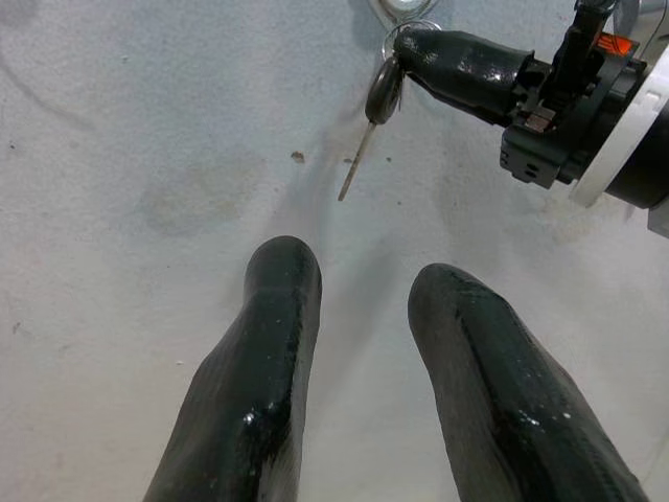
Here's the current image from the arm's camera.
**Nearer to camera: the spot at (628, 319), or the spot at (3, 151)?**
The spot at (3, 151).

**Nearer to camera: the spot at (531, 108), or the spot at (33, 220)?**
The spot at (531, 108).

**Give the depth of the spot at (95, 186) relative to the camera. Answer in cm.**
24.9cm.

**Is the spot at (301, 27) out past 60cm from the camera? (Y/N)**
N.

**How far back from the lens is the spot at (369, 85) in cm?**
25.5cm.

